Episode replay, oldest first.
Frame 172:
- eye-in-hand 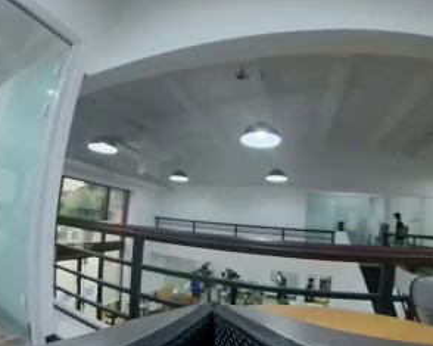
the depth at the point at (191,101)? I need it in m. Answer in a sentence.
The camera depth at the point at (191,101) is 4.12 meters.
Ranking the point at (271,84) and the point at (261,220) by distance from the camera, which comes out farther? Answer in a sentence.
Comparing how far the point at (271,84) and the point at (261,220) are from the camera, the farther is the point at (261,220).
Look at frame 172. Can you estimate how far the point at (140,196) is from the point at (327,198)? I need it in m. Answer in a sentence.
distance from the point at (327,198) to the point at (140,196) is roughly 5.54 meters
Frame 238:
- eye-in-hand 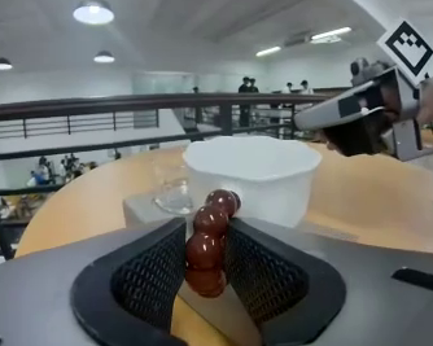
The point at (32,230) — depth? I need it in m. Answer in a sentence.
From the viewpoint of this photo, the point at (32,230) is 0.25 meters away.
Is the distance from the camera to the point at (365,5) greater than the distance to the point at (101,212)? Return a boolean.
true
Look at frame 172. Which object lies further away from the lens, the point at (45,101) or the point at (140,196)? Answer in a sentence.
From the camera's viewpoint, the farther of the point at (45,101) and the point at (140,196) is the point at (140,196).
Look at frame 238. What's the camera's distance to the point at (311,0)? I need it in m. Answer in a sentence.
In camera coordinates, the point at (311,0) has a depth of 3.00 meters.
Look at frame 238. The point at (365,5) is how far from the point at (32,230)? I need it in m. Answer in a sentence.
Measured point to point, the point at (32,230) and the point at (365,5) are 3.34 meters apart.
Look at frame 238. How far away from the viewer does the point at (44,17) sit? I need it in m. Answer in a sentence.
Relative to the camera, the point at (44,17) sits at a depth of 2.49 meters.
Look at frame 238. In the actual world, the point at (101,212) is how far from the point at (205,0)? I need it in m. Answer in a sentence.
As the crow flies, the point at (101,212) to the point at (205,0) is 4.84 meters.
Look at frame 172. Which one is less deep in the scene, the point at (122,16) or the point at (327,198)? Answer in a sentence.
The nearer to the camera, of the point at (122,16) and the point at (327,198), is the point at (122,16).
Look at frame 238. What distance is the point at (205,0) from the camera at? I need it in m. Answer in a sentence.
The point at (205,0) has a depth from the camera of 3.26 meters.
